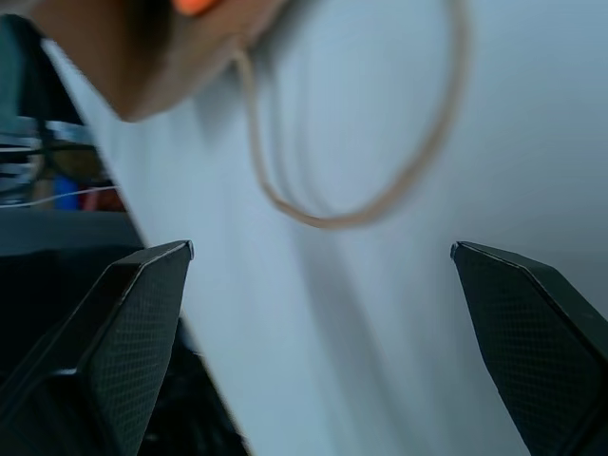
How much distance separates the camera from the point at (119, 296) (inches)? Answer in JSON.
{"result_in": 2.5}
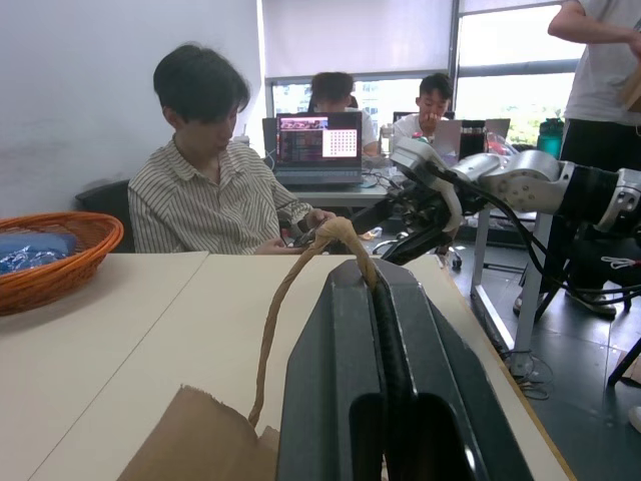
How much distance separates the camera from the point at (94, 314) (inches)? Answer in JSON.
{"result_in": 20.7}
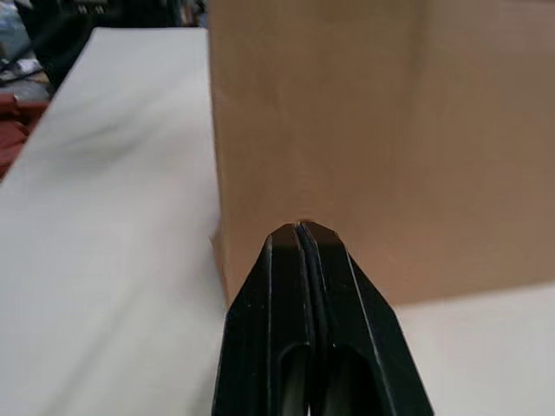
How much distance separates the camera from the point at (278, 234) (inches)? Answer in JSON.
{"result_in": 3.3}
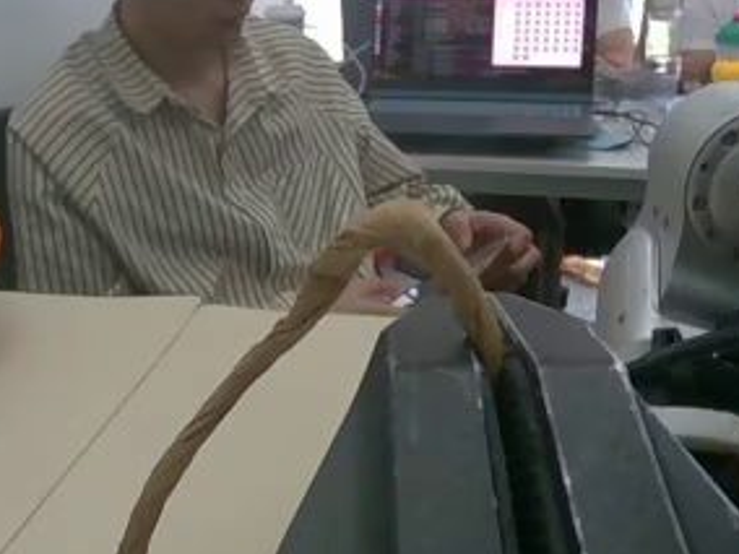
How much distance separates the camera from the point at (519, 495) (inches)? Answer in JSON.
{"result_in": 2.7}
